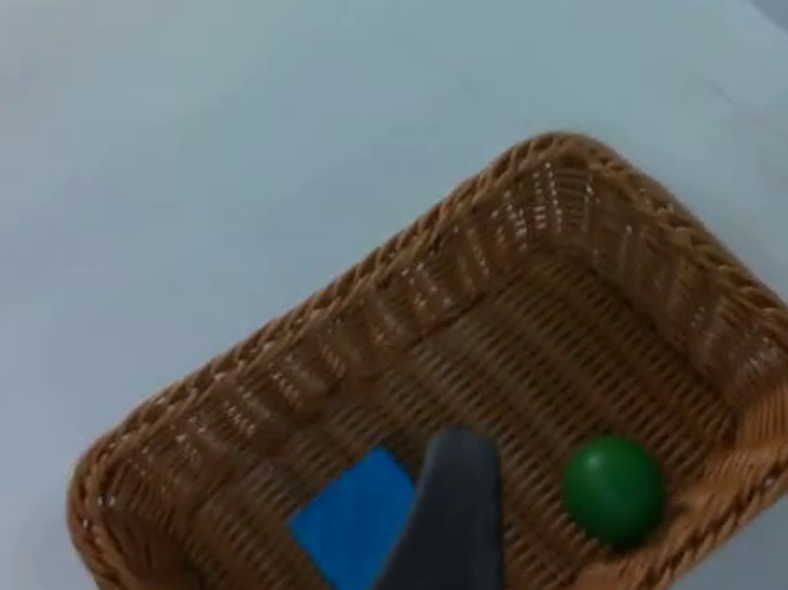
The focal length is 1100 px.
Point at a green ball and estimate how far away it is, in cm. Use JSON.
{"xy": [616, 489], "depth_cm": 46.3}
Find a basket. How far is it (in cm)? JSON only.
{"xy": [309, 316], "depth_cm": 49.0}
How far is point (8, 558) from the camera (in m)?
0.507
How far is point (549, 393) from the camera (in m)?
0.520
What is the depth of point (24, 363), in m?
0.548
